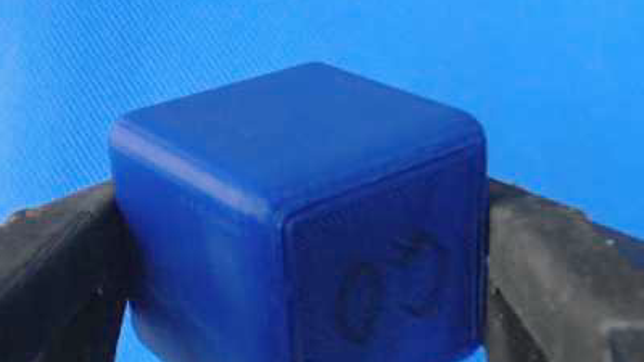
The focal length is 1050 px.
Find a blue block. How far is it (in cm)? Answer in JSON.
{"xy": [303, 203], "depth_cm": 12.1}
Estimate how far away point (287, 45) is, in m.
0.249
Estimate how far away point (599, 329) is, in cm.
9.3
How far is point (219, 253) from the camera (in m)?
0.126
